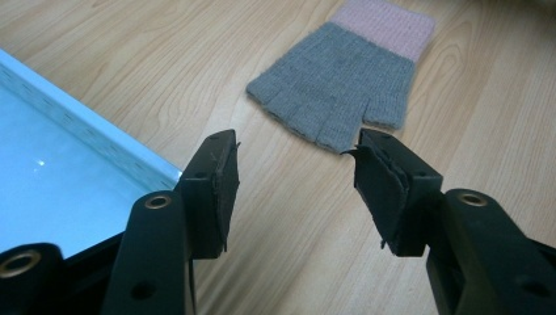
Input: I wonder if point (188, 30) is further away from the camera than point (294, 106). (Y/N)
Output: Y
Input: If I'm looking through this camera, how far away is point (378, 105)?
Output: It's roughly 0.221 m from the lens.
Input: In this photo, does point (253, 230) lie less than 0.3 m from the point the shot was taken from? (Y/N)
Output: Y
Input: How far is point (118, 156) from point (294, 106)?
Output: About 0.124 m.
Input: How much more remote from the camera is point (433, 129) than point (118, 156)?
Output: It's 0.077 m farther away.
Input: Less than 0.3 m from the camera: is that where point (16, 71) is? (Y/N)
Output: Y
